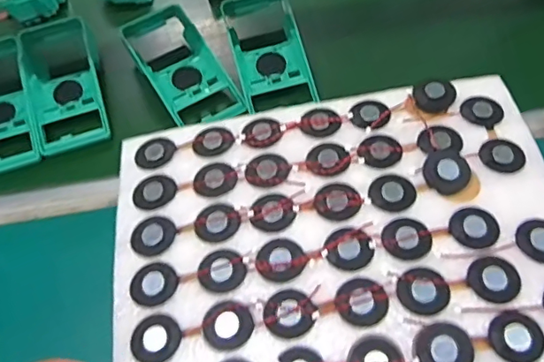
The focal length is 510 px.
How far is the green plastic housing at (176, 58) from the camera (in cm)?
60.2
